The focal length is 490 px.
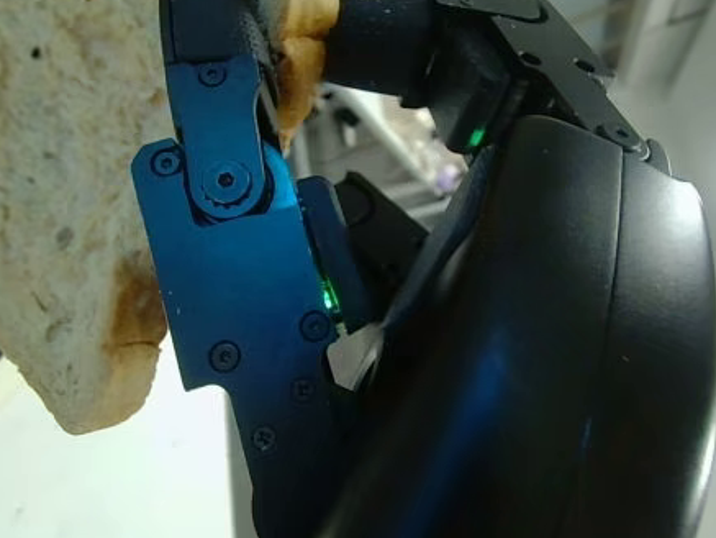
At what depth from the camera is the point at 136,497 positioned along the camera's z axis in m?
0.480

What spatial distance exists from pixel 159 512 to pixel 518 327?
54.4 cm

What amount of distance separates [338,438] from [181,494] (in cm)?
53.7

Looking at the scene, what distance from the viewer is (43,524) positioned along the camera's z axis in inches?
15.57

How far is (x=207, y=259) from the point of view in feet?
0.240

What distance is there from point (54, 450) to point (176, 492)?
14.8 centimetres

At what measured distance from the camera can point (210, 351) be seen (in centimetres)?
7.3

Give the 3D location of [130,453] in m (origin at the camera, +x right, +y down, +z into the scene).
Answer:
(-0.215, 0.173, 0.484)

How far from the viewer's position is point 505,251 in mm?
60

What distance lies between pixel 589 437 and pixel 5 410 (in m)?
0.452

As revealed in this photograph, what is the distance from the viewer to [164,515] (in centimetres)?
50.7

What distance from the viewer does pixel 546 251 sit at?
60 millimetres

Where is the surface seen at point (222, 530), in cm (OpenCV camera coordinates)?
(-15.2, 29.1, 57.8)

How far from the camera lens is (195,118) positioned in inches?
2.91

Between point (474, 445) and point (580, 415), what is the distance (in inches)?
0.47

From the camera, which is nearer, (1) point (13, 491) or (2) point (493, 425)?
(2) point (493, 425)

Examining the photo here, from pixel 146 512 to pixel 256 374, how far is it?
501 mm

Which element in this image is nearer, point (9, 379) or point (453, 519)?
point (453, 519)

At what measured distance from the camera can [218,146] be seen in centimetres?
7.3

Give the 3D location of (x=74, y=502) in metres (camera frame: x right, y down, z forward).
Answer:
(-0.232, 0.191, 0.422)

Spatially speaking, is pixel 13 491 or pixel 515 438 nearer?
pixel 515 438
